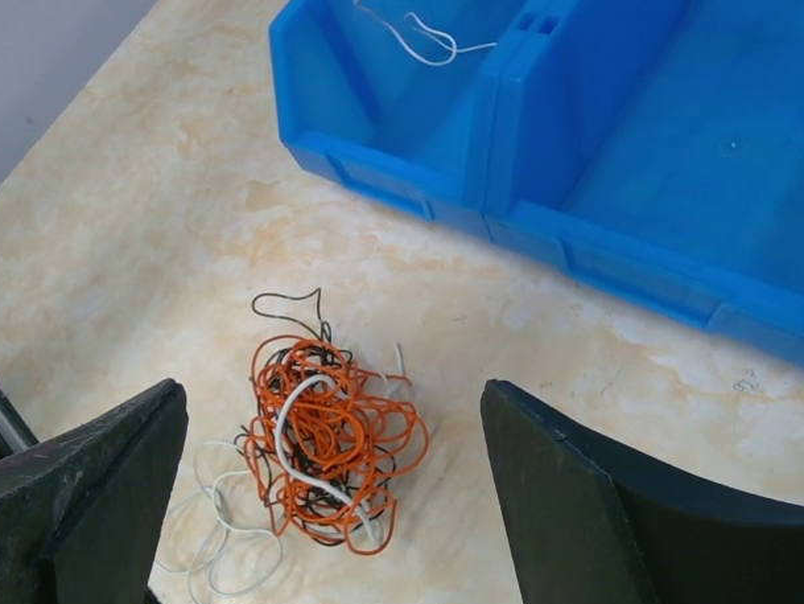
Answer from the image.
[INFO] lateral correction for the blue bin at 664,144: right
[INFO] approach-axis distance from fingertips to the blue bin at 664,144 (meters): 0.195
